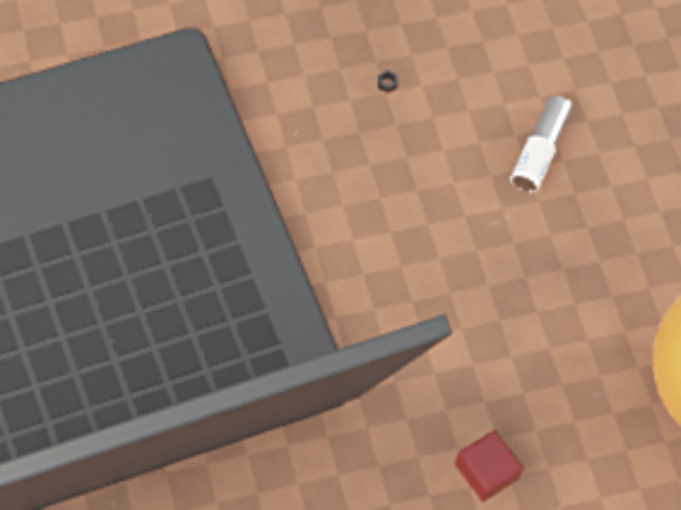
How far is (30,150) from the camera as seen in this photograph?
3.273ft

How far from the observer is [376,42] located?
1054mm

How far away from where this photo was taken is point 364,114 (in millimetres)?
1035

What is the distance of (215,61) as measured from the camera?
1.03 meters

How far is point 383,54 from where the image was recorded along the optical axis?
105.1cm

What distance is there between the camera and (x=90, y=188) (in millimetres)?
991

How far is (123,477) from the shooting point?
3.041ft

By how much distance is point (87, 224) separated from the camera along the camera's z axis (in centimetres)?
98.1
